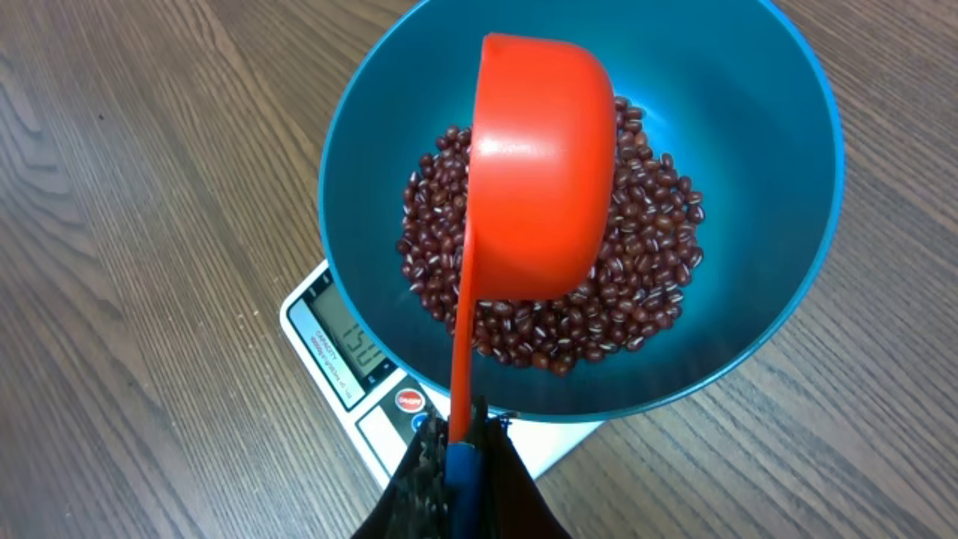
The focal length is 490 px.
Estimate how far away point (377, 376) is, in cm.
24.3
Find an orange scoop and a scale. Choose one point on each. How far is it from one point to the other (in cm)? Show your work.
Orange scoop: pixel (544, 119), depth: about 9.4 cm
Scale: pixel (377, 399), depth: about 24.1 cm
Difference in the image plane: about 11.2 cm
Depth difference = 24.1 - 9.4 = 14.7 cm
Straight-line distance = sqrt(difference in the image plane^2 + depth difference^2) = sqrt(11.2^2 + 14.7^2) = 18.5 cm
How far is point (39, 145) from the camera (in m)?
0.369
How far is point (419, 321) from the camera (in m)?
0.182
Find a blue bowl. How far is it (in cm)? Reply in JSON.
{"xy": [713, 65], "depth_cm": 18.0}
